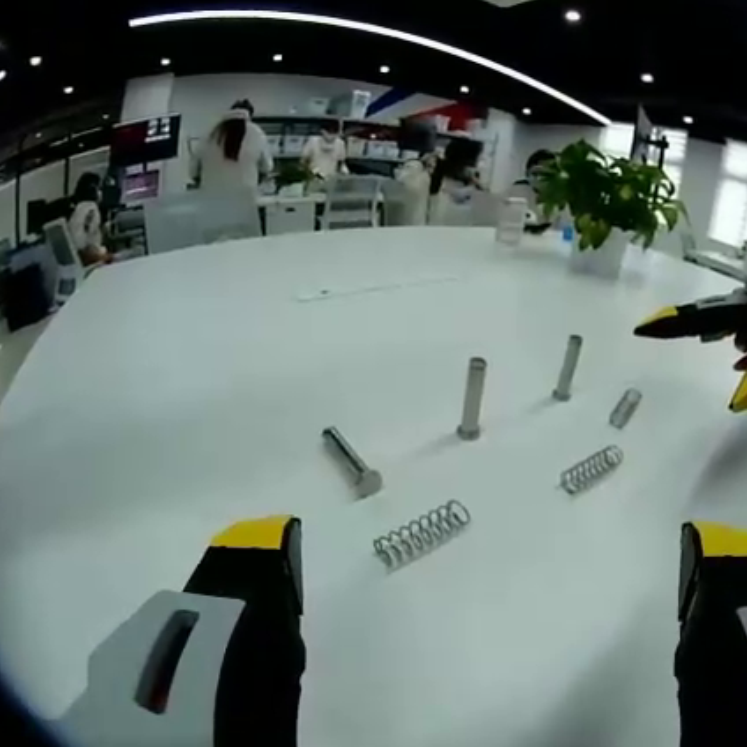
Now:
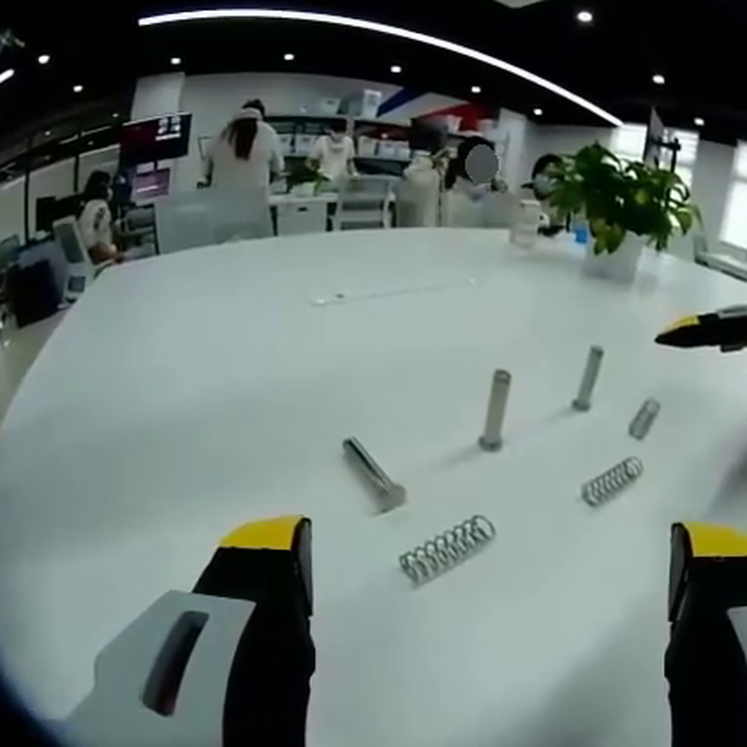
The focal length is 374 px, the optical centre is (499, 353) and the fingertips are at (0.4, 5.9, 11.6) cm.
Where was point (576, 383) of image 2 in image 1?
[556, 373]
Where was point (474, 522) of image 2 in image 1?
[449, 507]
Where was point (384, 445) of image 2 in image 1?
[364, 434]
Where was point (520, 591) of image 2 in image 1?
[496, 576]
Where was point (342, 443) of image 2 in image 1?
[322, 432]
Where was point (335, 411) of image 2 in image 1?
[318, 404]
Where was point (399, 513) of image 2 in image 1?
[375, 499]
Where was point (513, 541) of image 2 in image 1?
[490, 528]
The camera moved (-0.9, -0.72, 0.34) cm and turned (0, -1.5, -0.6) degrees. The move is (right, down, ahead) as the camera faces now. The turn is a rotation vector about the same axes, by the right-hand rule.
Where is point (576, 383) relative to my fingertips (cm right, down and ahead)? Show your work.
Match in image 1: (556, 373)
Lens distortion: small
With the camera's turn undone = (556, 373) rotated by (0, 1.5, 0.6) degrees = (566, 374)
Shift in x = 566 − 576 = -10 px
Pixels from centre = 566 − 499 = 67 px
Depth = (focal length × move right − pixels from centre × move ahead) ÷ shift = (374 × (-0.9) − 67 × 0.34) ÷ (-10) = (-336.6 − 22.78) ÷ (-10) = -359.38 ÷ (-10) = 35.9 cm
Right of the camera ≈ 7.6 cm
Down from the camera ≈ 2.9 cm
From the fingertips = (right, down, depth) − fingertips = (7.6, 2.9, 35.9) − (0.4, 5.9, 11.6) = (7.2, -3.0, 24.3) cm
Between the fingers? no
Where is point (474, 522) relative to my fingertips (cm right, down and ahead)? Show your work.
Match in image 1: (449, 507)
Lens distortion: small
With the camera's turn undone = (449, 507) rotated by (0, 1.5, 0.6) degrees = (457, 506)
Shift in x = 457 − 474 = -17 px
Pixels from centre = 457 − 499 = -42 px
Depth = (focal length × move right − pixels from centre × move ahead) ÷ shift = (374 × (-0.9) − (-42) × 0.34) ÷ (-17) = (-336.6 − (-14.28)) ÷ (-17) = -322.32 ÷ (-17) = 19.0 cm
Right of the camera ≈ -1.3 cm
Down from the camera ≈ 9.3 cm
From the fingertips = (right, down, depth) − fingertips = (-1.3, 9.3, 19.0) − (0.4, 5.9, 11.6) = (-1.7, 3.4, 7.4) cm
Between the fingers? no
